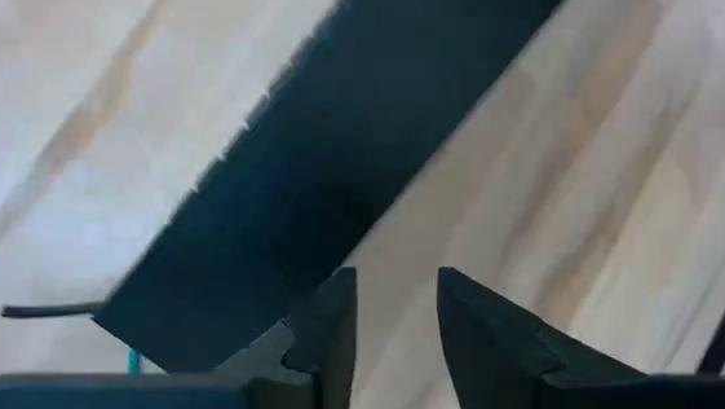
the spot at pixel (36, 130) ↔ the spot at pixel (698, 197) distance (inches):
13.8
the spot at pixel (698, 197) or the spot at pixel (219, 5) in front:
spot at pixel (219, 5)
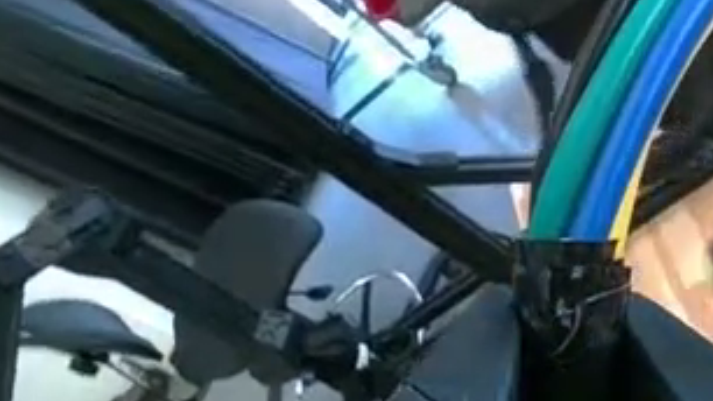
the spot at pixel (572, 332) ↔ the spot at pixel (637, 1) distance (inches):
1.6
the spot at pixel (248, 8) or the spot at pixel (586, 92) in front:
spot at pixel (586, 92)
